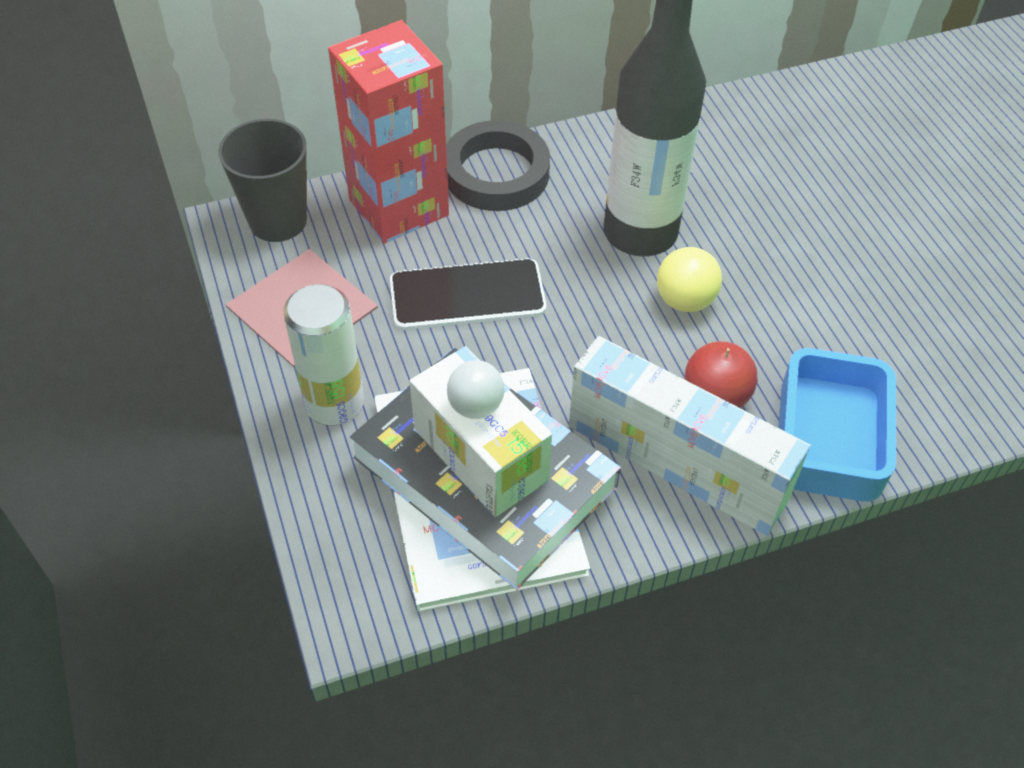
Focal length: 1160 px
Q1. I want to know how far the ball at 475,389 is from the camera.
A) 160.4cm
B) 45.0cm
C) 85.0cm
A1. C

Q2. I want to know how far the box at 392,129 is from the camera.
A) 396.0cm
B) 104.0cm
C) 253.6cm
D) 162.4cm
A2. B

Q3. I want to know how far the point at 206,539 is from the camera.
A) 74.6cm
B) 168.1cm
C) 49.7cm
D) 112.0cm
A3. B

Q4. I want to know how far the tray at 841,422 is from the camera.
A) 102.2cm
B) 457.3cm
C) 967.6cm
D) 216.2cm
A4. A

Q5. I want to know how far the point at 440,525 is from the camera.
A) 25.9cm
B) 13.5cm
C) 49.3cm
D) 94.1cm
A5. D

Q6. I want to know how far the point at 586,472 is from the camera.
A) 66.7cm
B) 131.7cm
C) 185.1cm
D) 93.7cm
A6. D

